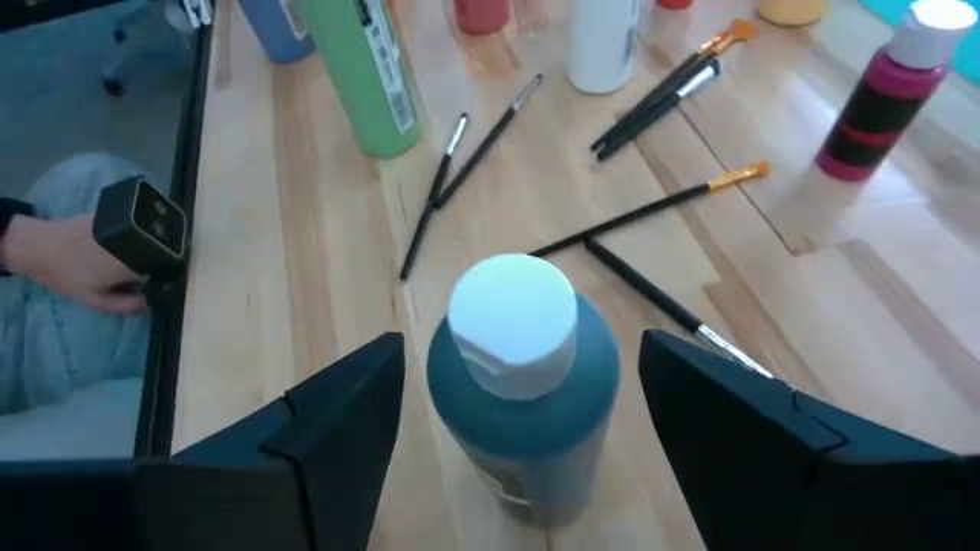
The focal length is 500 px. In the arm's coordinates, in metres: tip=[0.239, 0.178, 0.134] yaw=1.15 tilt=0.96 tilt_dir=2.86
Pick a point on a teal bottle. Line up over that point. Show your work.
Teal bottle: pixel (521, 381)
Spot straight below the gripper: (532, 354)
Error right in the image: about -0.002 m
Error up in the image: about -0.008 m
Image right, in the arm's axes = (cos(yaw), sin(yaw)) = (cos(1.15), sin(1.15)) = (0.408, 0.913)
Image up, in the arm's axes = (-sin(yaw), cos(yaw)) = (-0.913, 0.408)
Move = error right * image right + error up * image up = -0.002 * (0.408, 0.913) + (-0.008) * (-0.913, 0.408) = (0.006, -0.005) m
Goal = tip + move = (0.239, 0.178) + (0.006, -0.005) = (0.245, 0.173) m
Distance to move = sqrt(0.006^2 + (-0.005)^2) = 0.008 m
Lined up before the move (within 0.02 m)? 0.008 < 0.02, so yes
